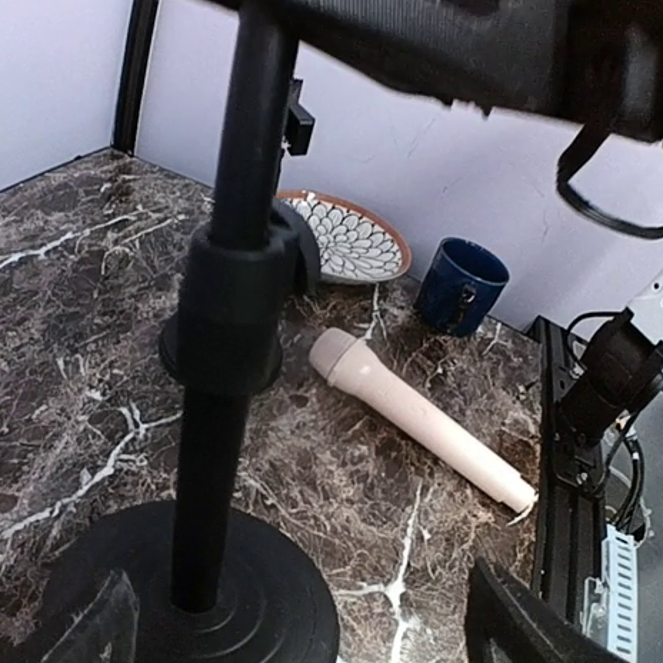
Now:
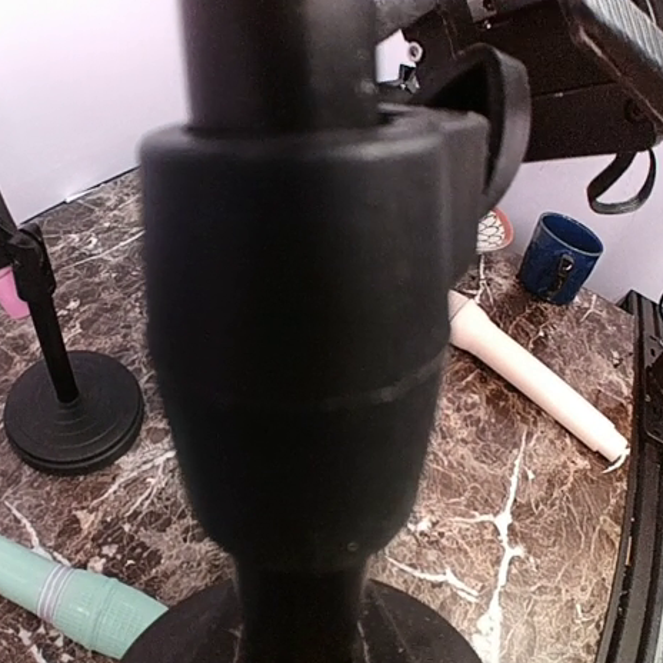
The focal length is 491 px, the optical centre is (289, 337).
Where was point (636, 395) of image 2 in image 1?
[544, 433]
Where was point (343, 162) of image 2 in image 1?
moved
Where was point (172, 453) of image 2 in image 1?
[21, 525]
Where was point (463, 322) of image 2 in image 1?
[350, 364]
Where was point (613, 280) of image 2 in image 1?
[520, 308]
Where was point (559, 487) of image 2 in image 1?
[459, 546]
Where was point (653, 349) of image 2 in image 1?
[563, 381]
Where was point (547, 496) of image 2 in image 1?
[446, 557]
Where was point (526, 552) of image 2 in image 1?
[422, 623]
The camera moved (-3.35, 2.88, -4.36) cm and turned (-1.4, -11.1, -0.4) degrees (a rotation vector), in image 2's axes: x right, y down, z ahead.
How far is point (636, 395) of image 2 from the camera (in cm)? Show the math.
In image 1: (544, 433)
Lens distortion: too large to triangulate
Depth ~ 45.3 cm
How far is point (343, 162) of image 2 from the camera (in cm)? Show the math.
In image 1: it moved, so can't triangulate
Depth ~ 2.9 cm
